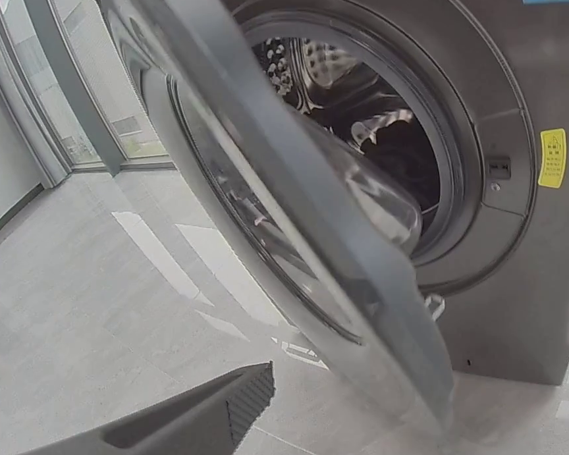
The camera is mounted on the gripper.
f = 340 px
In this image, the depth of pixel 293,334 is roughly 0.81 metres.
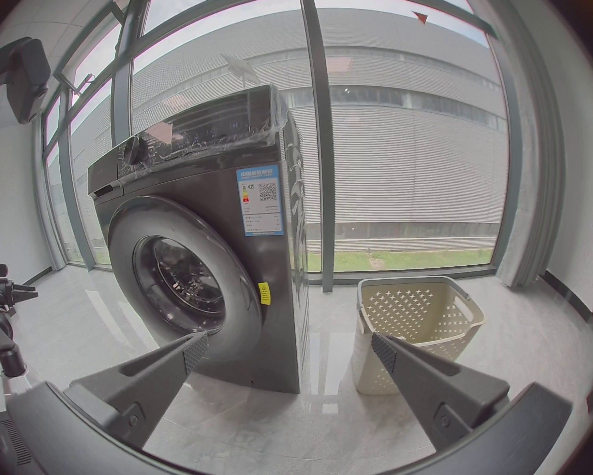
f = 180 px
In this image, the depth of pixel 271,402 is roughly 0.46 metres.
